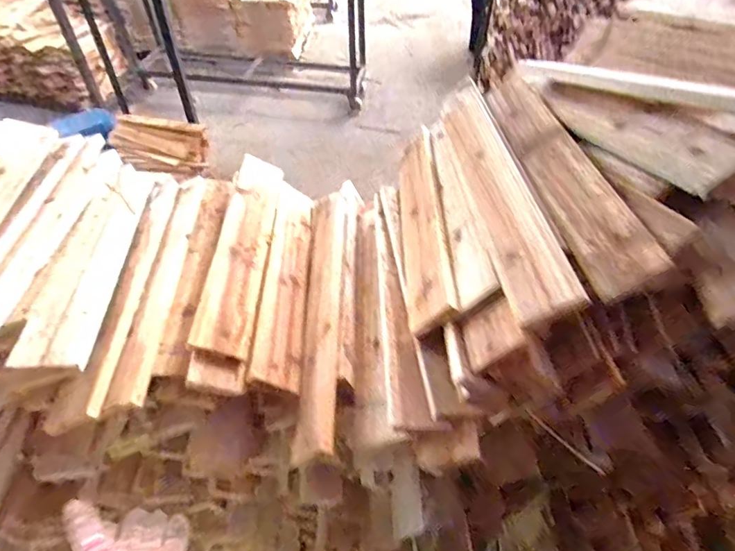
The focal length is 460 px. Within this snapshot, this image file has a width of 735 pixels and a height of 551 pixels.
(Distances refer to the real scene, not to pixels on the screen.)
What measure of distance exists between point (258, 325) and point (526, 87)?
0.623m

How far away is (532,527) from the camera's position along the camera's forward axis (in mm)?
1153

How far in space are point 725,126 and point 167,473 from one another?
3.407ft

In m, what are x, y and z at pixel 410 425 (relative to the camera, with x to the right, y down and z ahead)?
(0.059, 0.201, 0.601)

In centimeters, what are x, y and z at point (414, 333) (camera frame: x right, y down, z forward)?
(7.0, 8.4, 65.6)

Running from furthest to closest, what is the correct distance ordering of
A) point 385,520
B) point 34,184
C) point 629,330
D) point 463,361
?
point 385,520
point 34,184
point 629,330
point 463,361

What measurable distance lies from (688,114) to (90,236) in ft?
3.067

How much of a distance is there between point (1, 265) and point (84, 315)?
161 millimetres

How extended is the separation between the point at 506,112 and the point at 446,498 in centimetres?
76.3

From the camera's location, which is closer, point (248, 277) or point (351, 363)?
point (351, 363)

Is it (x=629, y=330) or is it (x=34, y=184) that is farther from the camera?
(x=34, y=184)

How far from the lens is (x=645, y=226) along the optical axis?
0.532 meters

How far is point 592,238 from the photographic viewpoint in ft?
1.856

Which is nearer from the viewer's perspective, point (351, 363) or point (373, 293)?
point (351, 363)

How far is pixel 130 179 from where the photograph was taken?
0.975 metres

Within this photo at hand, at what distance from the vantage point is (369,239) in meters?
0.942

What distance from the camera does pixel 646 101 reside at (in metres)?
0.611

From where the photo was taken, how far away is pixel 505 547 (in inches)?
46.92

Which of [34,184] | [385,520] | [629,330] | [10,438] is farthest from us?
[385,520]

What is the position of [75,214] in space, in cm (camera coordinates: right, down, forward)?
(-52.1, -10.9, 86.3)

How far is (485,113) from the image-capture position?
0.807 meters

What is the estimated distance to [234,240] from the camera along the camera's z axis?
2.785 ft

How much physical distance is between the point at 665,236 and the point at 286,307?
22.56 inches
